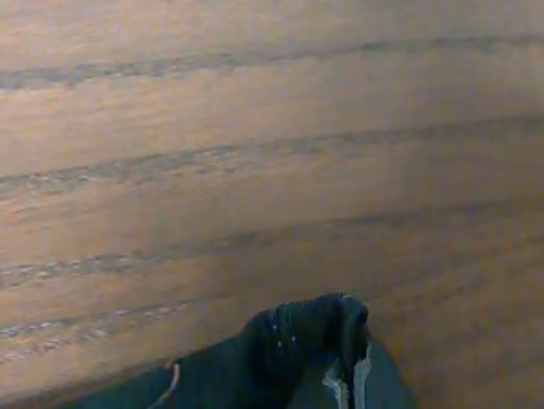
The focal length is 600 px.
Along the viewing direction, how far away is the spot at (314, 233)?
The camera sees the spot at (314, 233) at a depth of 109mm.

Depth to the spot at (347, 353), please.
By my estimate, the spot at (347, 353) is 94mm from the camera.

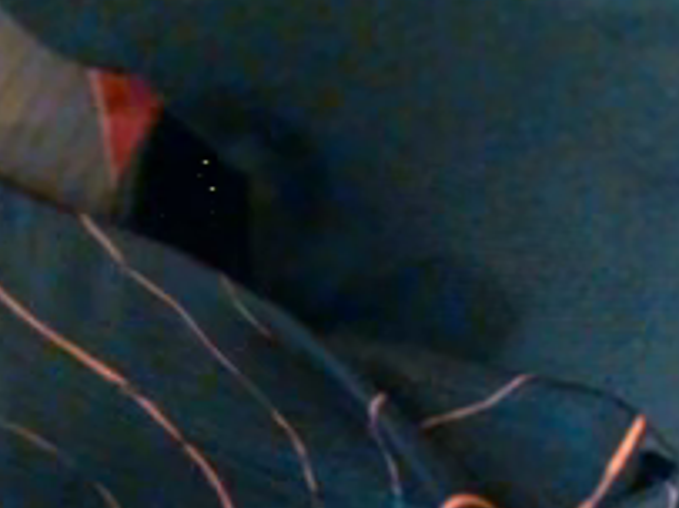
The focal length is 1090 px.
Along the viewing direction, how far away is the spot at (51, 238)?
The camera sees the spot at (51, 238) at a depth of 178mm.

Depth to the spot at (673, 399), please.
By my estimate, the spot at (673, 399) is 126mm from the camera.

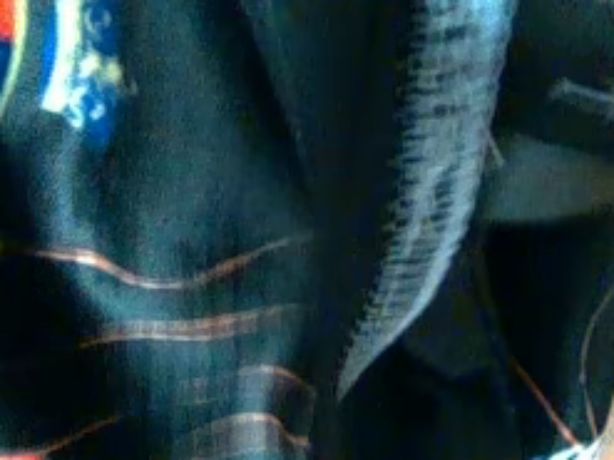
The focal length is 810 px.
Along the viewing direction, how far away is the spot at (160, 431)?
The camera sees the spot at (160, 431) at a depth of 111mm.

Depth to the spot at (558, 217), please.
By my estimate, the spot at (558, 217) is 92mm from the camera.

